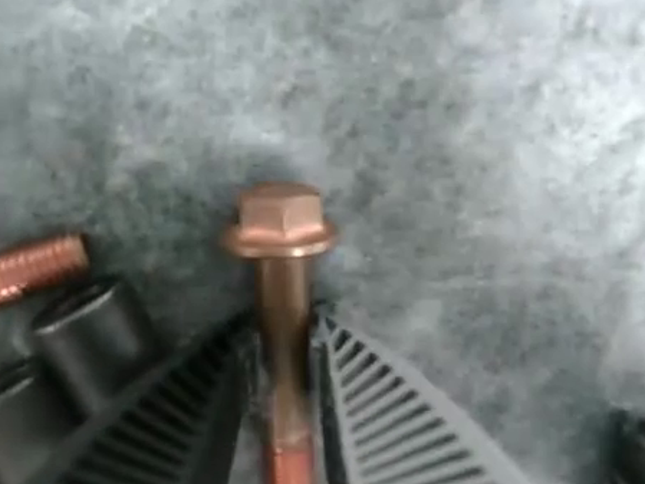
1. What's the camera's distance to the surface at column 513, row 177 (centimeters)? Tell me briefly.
Seen from the camera, the surface at column 513, row 177 lies at a depth of 12.2cm.
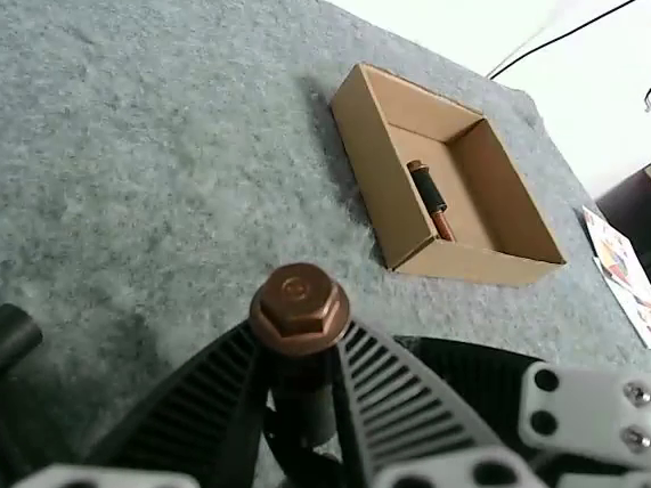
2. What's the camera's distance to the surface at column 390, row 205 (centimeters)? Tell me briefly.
Seen from the camera, the surface at column 390, row 205 lies at a depth of 32.3cm.
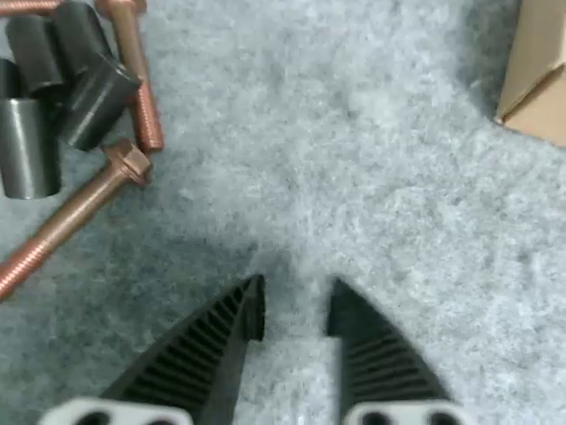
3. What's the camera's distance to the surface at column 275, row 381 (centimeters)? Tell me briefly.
Seen from the camera, the surface at column 275, row 381 lies at a depth of 13.5cm.
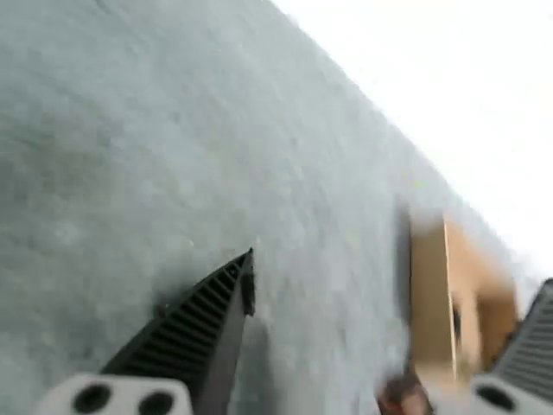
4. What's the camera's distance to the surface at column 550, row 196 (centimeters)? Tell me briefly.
Seen from the camera, the surface at column 550, row 196 lies at a depth of 61.9cm.
